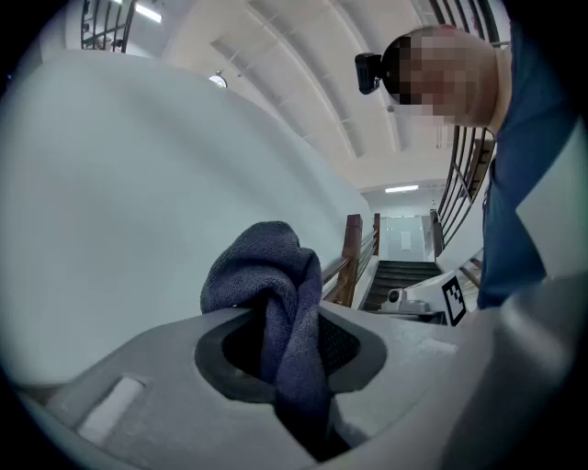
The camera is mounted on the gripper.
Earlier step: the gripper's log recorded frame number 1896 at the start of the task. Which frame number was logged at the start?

The logged frame number was 1896.

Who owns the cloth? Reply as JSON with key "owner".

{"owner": "can't tell from the photo"}

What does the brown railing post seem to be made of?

It seems to be made of wood.

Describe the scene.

A wide-angle wrist view shows a grey gripper device in a stairwell, with a bunched dark cloth at its middle. A person in a blue top, with a device strapped to the head, leans in at the right. Stairs, railings and a pale ceiling with lights are visible behind.

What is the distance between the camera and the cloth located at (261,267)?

Approximately 0.09 m.

